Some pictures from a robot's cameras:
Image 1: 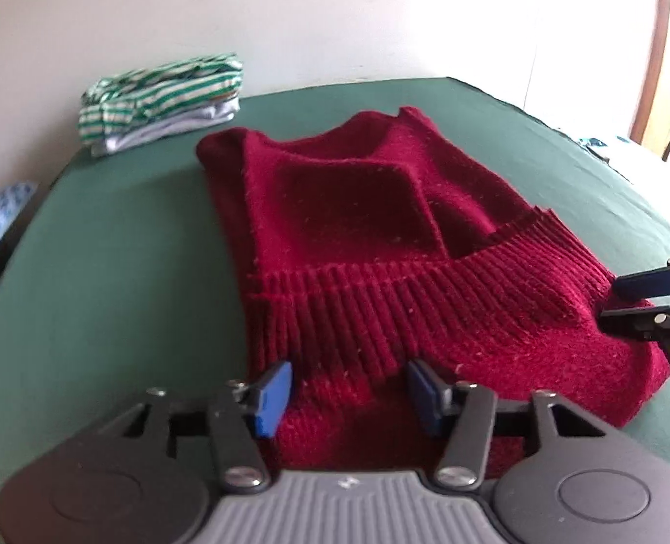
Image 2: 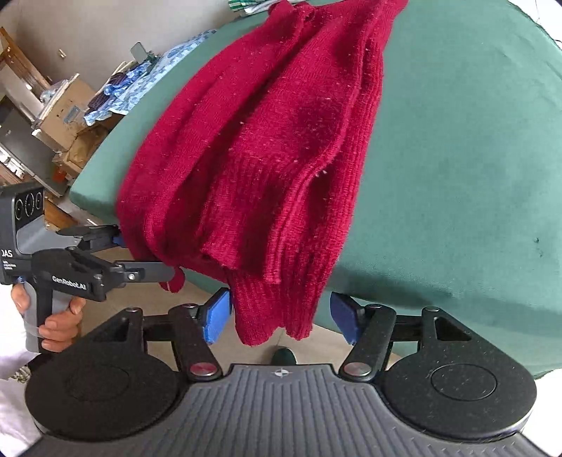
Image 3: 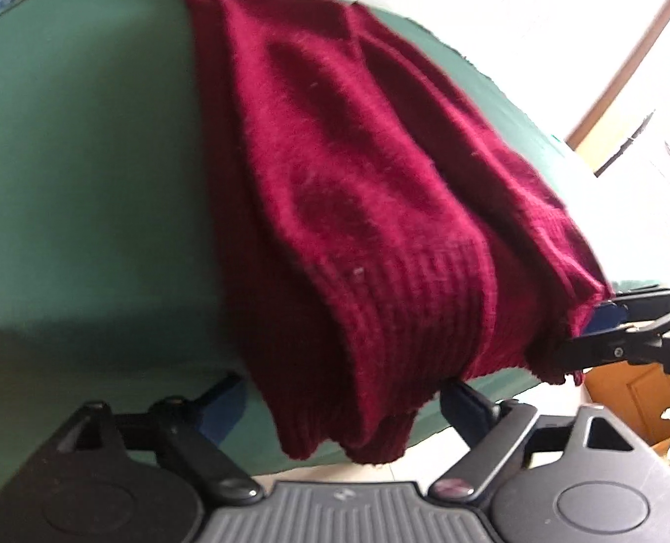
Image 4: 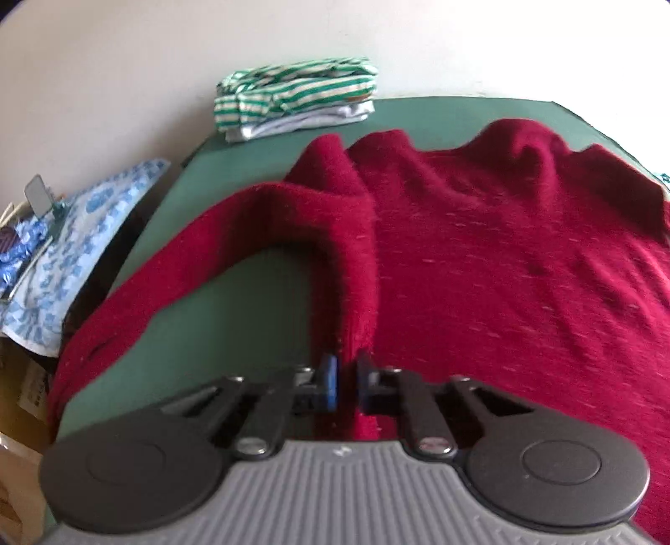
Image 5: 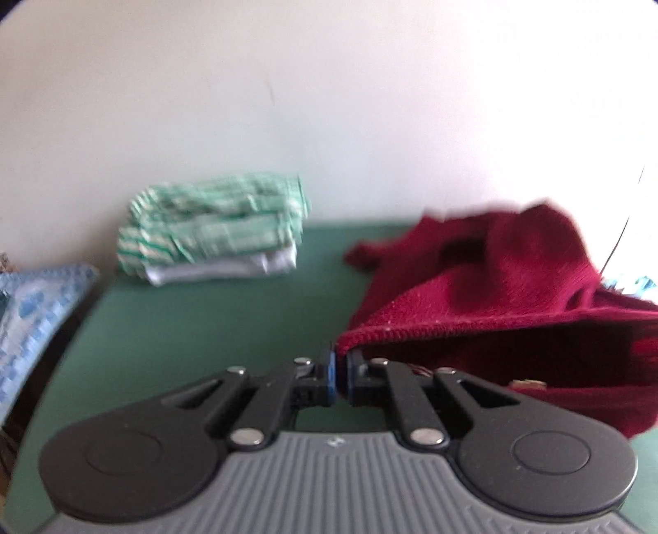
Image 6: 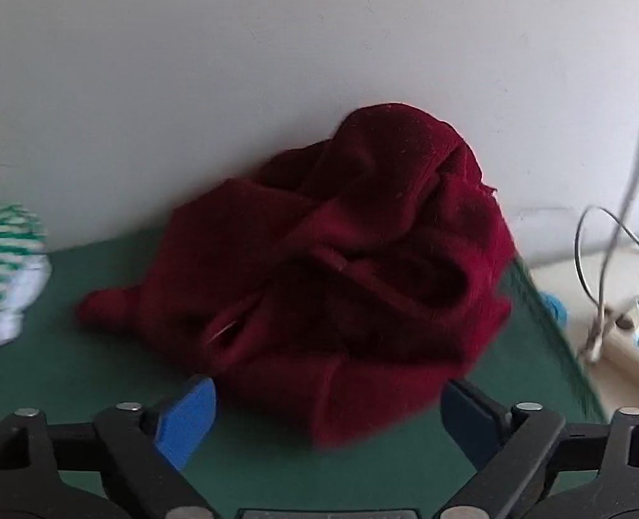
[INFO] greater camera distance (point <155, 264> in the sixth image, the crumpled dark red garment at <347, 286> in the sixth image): point <155, 264> in the sixth image
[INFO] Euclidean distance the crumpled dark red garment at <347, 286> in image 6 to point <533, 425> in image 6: 19.3 cm
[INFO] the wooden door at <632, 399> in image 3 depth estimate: 105.6 cm
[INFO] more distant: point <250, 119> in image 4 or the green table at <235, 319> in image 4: point <250, 119> in image 4
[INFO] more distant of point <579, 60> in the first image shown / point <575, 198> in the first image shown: point <579, 60> in the first image shown
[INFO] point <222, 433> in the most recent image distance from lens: 25.1 cm
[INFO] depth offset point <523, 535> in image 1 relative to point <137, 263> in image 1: -23.1 cm
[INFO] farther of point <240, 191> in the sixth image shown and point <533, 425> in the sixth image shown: point <240, 191> in the sixth image shown
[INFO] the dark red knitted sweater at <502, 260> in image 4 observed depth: 20.1 cm
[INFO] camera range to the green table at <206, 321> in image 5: 31.6 cm
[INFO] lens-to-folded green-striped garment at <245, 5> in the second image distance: 47.9 cm
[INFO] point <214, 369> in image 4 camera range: 18.3 cm
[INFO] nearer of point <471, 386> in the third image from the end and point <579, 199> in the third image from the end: point <471, 386> in the third image from the end
